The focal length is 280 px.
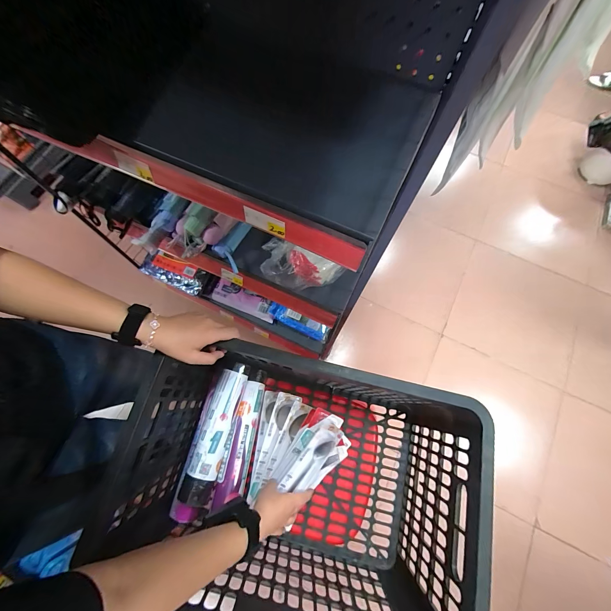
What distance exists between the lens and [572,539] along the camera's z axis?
0.962 meters

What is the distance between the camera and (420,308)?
4.083 ft

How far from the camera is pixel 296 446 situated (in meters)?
0.553

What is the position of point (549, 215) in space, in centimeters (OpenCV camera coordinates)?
(134.1, -49.6, 154.0)

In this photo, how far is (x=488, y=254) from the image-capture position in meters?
1.313

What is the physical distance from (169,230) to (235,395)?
16.10 inches

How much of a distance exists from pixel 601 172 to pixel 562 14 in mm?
1936

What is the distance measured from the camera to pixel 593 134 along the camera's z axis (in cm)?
138.3

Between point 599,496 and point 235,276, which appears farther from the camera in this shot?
point 599,496

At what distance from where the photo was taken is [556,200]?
5.012 ft

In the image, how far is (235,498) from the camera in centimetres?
47.4

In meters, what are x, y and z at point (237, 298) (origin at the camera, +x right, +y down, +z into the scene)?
(-0.251, -0.027, 1.031)

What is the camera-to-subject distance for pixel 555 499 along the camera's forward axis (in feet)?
3.335

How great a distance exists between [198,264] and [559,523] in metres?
1.475

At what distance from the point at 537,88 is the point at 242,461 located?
2.011ft

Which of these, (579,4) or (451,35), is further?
(451,35)

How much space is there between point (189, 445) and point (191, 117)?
1.929ft

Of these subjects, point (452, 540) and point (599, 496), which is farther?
point (599, 496)

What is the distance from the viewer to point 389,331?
1242 mm

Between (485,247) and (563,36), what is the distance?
1393 mm

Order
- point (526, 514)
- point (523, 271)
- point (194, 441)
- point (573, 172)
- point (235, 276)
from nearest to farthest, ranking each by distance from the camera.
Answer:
point (194, 441) < point (235, 276) < point (526, 514) < point (523, 271) < point (573, 172)

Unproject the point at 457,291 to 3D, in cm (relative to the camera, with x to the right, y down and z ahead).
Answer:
(69.5, -6.5, 127.9)

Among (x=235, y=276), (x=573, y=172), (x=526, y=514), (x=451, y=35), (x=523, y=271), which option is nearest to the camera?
(x=451, y=35)
